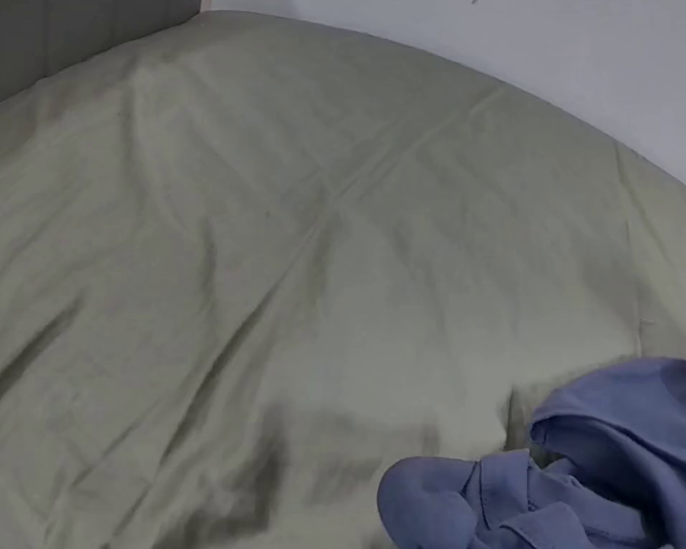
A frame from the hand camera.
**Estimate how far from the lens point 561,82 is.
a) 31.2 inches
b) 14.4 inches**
a) 31.2 inches

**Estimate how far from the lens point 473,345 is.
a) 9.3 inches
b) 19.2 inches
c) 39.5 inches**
a) 9.3 inches

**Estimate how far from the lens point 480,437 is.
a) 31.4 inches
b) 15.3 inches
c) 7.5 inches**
c) 7.5 inches

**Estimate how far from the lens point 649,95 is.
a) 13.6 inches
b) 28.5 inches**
b) 28.5 inches

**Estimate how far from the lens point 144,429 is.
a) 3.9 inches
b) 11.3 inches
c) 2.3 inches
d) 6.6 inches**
d) 6.6 inches

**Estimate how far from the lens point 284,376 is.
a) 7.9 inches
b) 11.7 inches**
a) 7.9 inches

